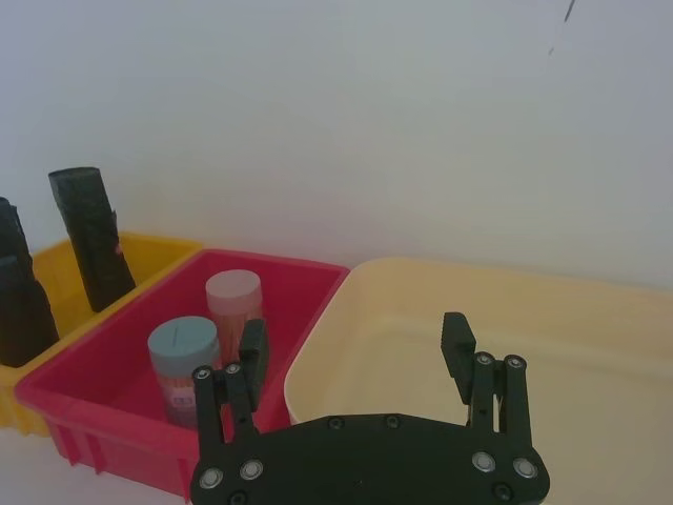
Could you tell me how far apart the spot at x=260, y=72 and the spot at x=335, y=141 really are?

10.4 centimetres

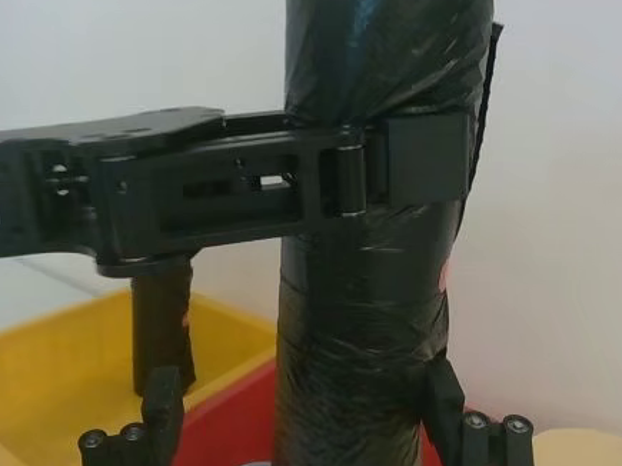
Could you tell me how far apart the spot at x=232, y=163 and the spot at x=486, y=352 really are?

35.8 centimetres

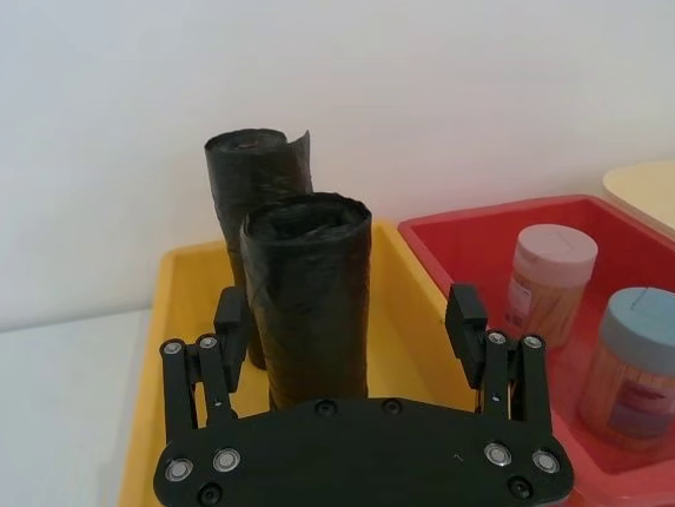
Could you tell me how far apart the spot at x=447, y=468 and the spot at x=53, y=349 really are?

36.9 centimetres

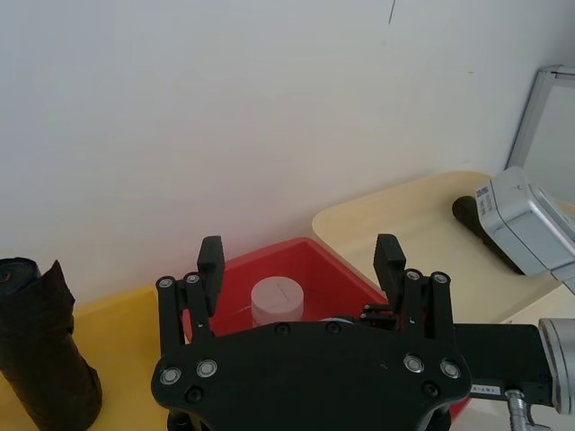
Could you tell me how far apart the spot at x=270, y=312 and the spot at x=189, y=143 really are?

18.5 centimetres

